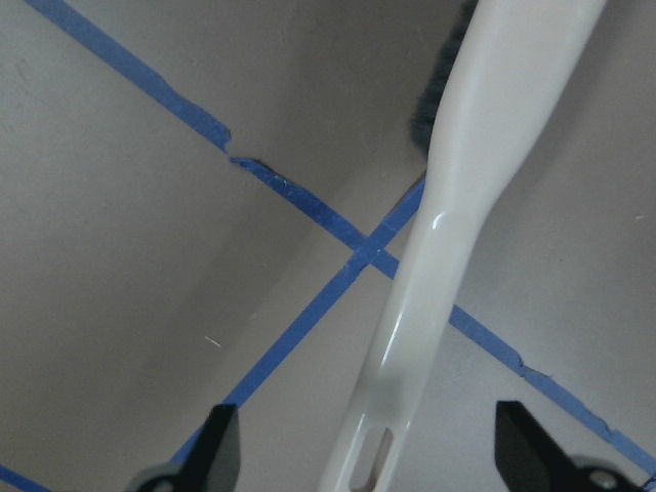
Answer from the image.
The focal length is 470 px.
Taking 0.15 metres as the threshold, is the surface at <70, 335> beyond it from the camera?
yes

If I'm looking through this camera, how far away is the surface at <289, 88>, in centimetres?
20.7

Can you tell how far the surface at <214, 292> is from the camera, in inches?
9.4

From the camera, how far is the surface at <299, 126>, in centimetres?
21.2

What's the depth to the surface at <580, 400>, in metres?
0.269

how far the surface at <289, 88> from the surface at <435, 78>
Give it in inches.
2.5

